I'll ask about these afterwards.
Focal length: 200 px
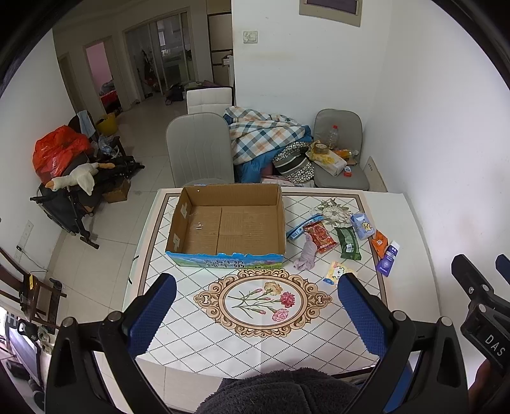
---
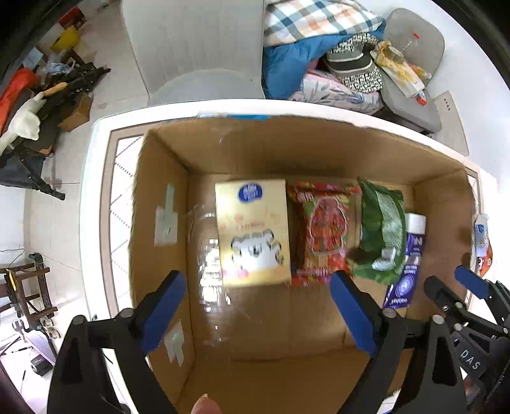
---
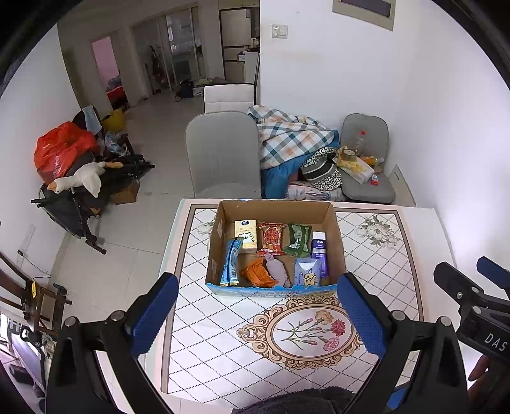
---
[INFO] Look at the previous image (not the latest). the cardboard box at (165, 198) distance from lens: 150 millimetres
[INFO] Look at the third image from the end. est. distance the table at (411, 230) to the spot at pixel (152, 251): 1032 millimetres
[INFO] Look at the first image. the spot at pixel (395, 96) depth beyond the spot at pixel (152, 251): 157 millimetres
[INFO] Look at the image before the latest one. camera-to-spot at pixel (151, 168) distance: 122 millimetres
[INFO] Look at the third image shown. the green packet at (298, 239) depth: 530 millimetres
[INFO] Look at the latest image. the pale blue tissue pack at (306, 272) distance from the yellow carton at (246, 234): 197 millimetres
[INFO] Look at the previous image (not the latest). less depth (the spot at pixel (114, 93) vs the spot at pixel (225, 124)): the spot at pixel (225, 124)
